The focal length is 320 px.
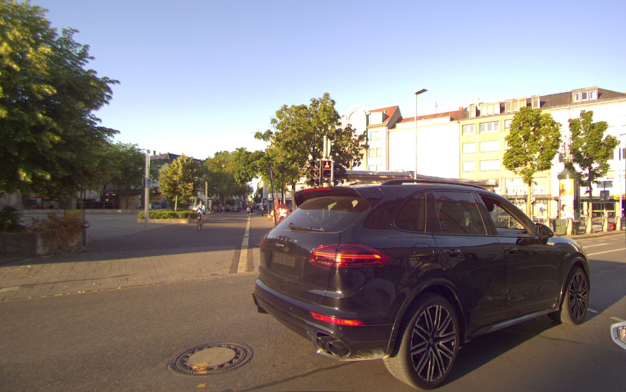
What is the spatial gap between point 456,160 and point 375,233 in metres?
61.0

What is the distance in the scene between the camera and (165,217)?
27729 mm

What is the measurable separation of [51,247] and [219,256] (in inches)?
211

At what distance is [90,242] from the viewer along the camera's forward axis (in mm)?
12783

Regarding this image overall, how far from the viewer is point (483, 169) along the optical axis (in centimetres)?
5556

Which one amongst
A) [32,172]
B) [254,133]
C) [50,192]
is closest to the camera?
[32,172]

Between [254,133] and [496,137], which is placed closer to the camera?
[254,133]

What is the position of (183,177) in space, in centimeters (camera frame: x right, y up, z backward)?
(-1260, 195, -3074)

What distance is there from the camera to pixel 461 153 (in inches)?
2260

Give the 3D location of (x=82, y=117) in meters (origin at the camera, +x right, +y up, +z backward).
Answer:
(-8.28, 2.75, -11.40)

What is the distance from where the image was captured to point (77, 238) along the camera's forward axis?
1142cm

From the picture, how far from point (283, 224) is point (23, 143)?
10.4 m

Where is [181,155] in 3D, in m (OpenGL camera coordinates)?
(-13.36, 4.06, -32.11)

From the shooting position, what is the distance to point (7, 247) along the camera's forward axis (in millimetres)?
9084

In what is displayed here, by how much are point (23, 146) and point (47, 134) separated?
185 cm

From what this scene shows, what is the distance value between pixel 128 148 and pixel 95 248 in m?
54.1

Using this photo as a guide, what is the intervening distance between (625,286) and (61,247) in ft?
47.5

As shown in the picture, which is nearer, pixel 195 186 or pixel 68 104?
pixel 68 104

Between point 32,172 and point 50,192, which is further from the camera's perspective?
point 50,192

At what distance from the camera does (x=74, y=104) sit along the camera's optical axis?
357 inches

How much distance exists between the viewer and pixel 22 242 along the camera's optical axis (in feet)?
30.4

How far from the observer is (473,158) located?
56.3 m

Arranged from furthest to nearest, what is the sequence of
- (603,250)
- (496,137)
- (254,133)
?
(496,137) → (254,133) → (603,250)
